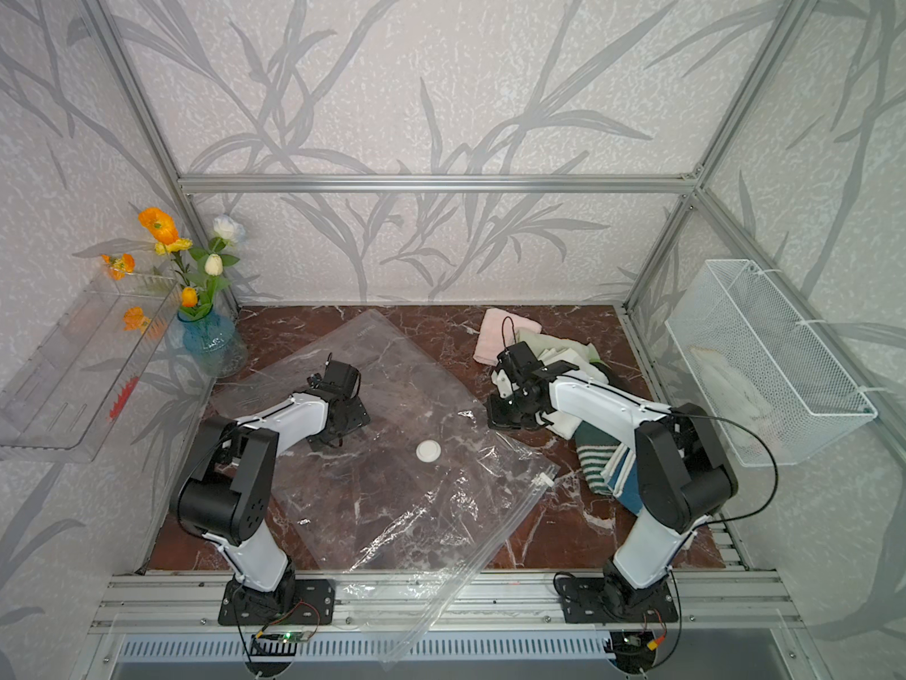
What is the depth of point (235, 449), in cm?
52.6
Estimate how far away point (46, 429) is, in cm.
61.5
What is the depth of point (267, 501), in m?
0.52
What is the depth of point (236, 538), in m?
0.47
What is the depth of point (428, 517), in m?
0.84
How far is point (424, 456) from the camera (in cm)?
91.3
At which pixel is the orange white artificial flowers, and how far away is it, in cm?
(202, 267), 91.1 cm
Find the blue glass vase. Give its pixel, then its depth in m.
(211, 341), 0.988 m
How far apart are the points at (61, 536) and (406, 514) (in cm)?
58.1
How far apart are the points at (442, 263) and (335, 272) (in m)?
0.30
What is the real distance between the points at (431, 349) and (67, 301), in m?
0.77
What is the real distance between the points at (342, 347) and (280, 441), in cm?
63.8
